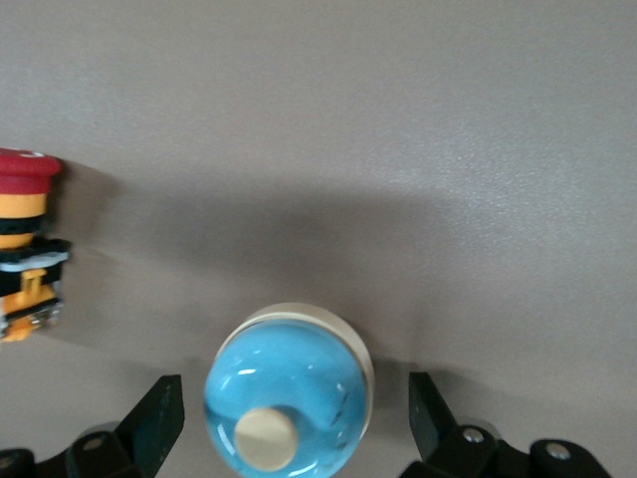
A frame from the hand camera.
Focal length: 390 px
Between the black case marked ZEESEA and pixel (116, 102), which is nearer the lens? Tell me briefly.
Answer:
I can't spot any black case marked ZEESEA.
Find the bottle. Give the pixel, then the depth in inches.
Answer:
This photo doesn't show any bottle.
What's the straight distance from pixel (392, 439) over to pixel (9, 303) (inches)? Roughly is fine. Tell me briefly.
Answer:
About 6 in, straight-line.
How far back from the lens is the blue bell (inches)? Roughly is fine. Tell me briefly.
Answer:
Somewhere near 5 in.
